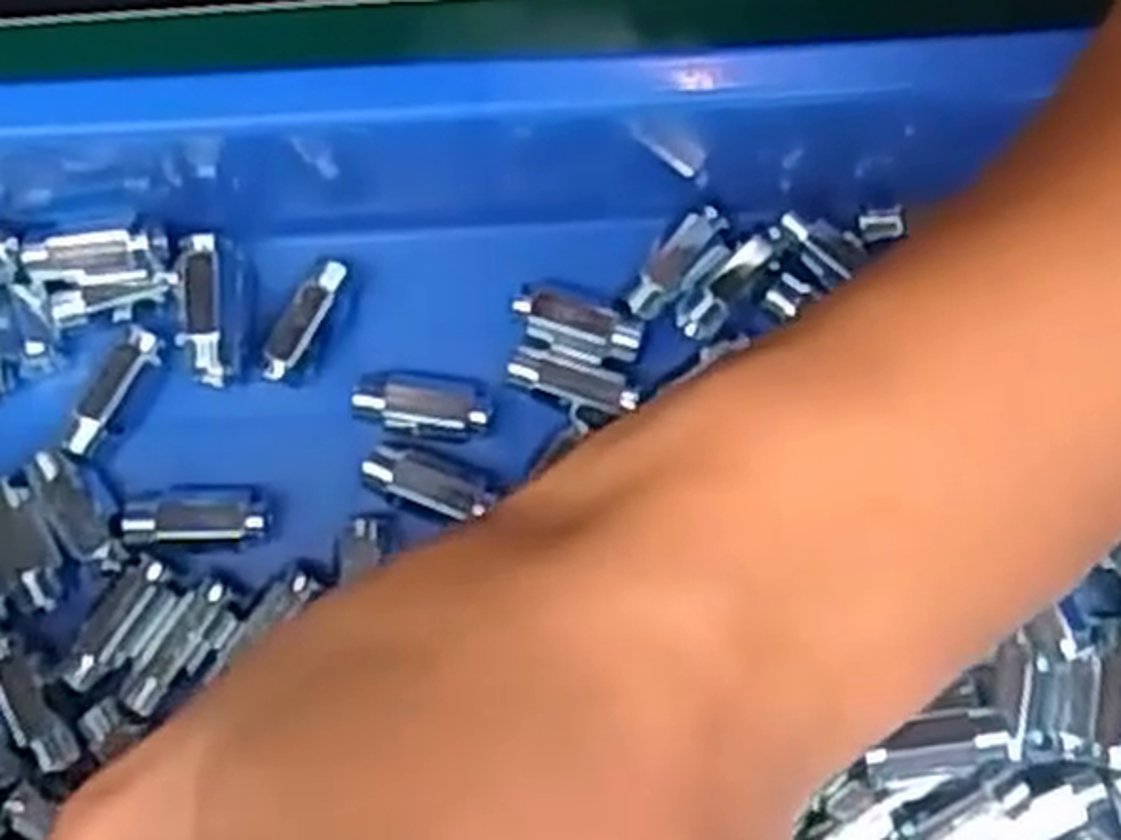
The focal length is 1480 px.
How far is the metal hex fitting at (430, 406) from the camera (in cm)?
30.2
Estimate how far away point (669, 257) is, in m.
0.306
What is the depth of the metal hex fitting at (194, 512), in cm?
29.6
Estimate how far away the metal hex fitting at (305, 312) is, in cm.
30.5
